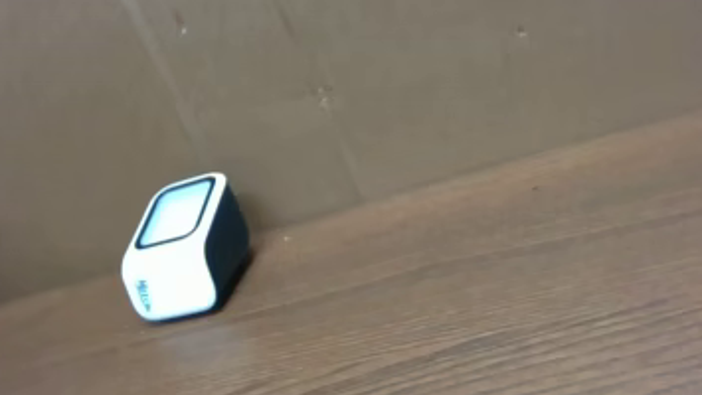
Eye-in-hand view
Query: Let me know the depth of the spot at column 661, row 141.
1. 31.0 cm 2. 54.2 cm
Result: 2
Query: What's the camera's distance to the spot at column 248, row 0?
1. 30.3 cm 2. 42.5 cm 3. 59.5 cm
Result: 3
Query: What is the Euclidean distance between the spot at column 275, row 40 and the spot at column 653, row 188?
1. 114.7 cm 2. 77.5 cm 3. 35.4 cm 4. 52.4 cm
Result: 3
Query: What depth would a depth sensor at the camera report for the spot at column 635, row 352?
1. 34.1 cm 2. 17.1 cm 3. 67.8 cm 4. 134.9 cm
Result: 1
